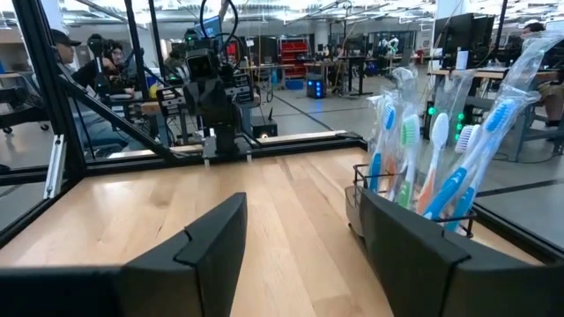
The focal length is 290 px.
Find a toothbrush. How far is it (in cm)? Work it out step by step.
Pixel: (439, 133)
Opposite edges: (424, 211), (443, 113)
Size in the image = √((443 - 424)² + (211 - 113)²) = 100 px
Real size ≈ 9.4 cm
Depth = focal length × real size / size in the image = 290 × 9.4 / 100 = 27.3 cm
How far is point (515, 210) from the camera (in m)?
1.98
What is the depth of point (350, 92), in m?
5.45
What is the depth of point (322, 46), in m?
5.20
